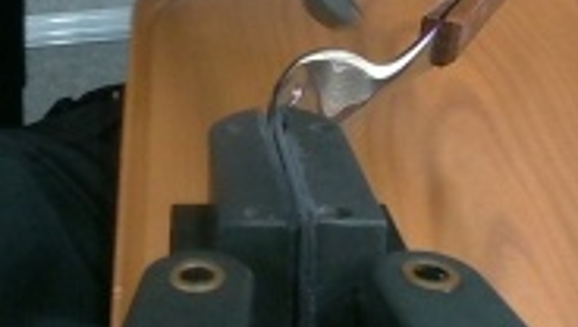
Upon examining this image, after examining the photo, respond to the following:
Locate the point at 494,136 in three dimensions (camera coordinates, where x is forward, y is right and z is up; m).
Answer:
(0.297, 0.085, 0.012)

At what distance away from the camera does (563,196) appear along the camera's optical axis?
277 millimetres

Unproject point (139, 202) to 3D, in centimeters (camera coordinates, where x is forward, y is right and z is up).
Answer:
(26.8, -6.0, -1.6)

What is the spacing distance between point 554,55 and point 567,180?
0.076 m

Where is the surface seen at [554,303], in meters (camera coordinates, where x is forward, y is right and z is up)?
(0.247, 0.089, -0.047)

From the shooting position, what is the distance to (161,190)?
0.906 feet

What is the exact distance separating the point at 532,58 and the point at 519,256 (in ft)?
0.367

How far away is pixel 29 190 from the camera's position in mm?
271

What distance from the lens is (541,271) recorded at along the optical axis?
0.836ft

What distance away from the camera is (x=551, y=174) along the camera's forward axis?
28.4 centimetres

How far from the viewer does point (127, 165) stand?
0.273 metres

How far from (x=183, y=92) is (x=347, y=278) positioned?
0.242 metres

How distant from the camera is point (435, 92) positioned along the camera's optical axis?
0.313 meters

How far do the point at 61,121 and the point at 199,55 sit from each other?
4.26 inches

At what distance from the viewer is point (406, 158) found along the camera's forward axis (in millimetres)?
288

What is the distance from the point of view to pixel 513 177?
28.3 centimetres

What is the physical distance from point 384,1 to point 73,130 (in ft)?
0.598
